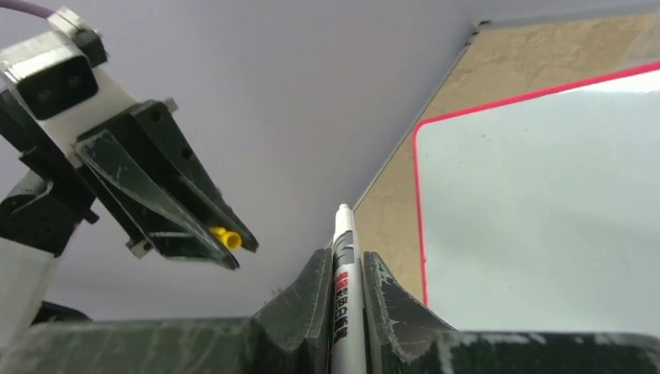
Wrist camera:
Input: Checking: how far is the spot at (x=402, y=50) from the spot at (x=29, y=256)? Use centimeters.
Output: 74.0 cm
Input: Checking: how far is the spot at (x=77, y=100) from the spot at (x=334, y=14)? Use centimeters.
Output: 62.4 cm
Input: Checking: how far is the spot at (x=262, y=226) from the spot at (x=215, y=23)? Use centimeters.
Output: 39.5 cm
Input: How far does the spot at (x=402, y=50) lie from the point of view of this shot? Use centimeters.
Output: 88.2 cm
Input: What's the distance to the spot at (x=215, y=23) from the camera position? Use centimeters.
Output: 73.7 cm
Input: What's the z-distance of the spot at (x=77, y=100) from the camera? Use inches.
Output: 10.9 in
